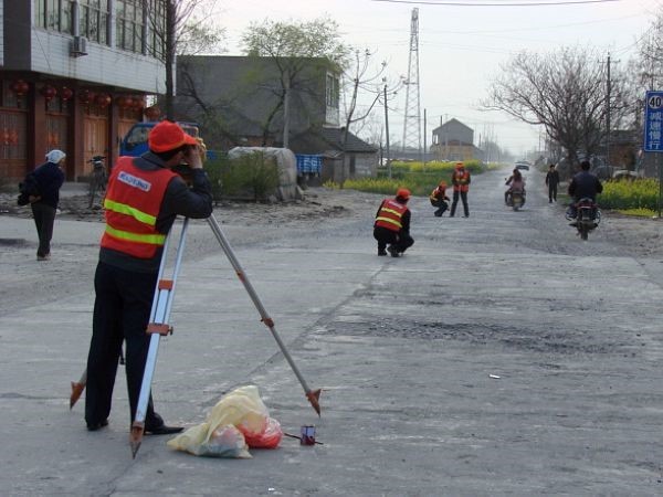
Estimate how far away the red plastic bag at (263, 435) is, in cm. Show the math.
Edge pixels: (240, 432), (283, 432)
Real size ~ 22.9 cm
Apparent size = 283 - 240 = 43 px
Focal length ~ 1090 px
Depth = focal length * real size / apparent size = 1090 * 22.9 / 43 = 580.5 cm
